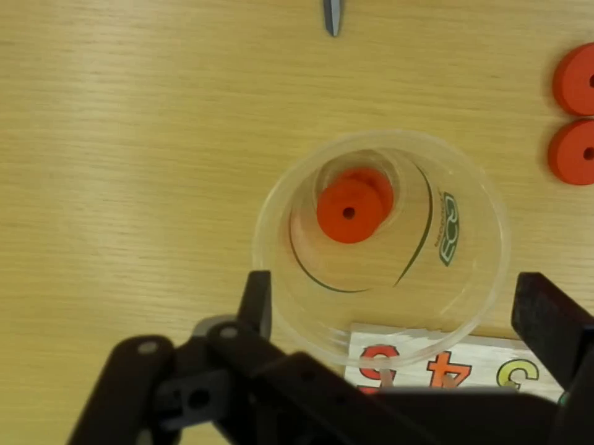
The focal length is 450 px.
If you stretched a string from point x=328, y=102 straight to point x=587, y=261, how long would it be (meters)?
0.187 m
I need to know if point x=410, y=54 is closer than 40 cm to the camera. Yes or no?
yes
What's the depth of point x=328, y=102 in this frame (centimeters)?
25.4 cm
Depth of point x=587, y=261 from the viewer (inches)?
10.9 in
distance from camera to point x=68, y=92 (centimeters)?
25.7 cm
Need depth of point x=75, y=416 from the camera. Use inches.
12.9 in
